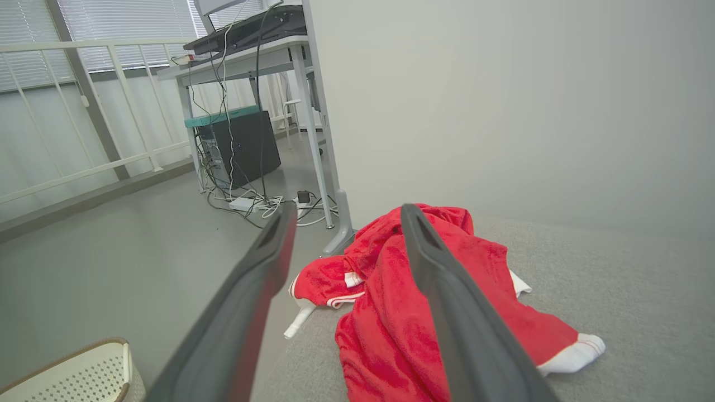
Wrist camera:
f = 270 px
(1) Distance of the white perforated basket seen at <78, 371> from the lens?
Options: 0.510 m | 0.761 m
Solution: 0.510 m
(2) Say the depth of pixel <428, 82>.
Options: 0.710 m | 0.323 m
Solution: 0.710 m
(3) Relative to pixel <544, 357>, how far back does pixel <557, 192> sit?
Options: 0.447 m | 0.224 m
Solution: 0.447 m
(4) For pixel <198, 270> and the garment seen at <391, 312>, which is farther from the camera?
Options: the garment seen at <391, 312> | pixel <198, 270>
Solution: pixel <198, 270>
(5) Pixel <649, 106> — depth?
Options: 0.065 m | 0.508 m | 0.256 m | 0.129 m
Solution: 0.508 m
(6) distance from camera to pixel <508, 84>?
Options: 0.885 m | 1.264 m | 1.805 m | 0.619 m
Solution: 0.619 m
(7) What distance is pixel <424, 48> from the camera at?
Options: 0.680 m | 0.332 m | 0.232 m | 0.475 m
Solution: 0.680 m
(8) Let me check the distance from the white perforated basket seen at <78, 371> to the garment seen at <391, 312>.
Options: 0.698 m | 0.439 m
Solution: 0.698 m
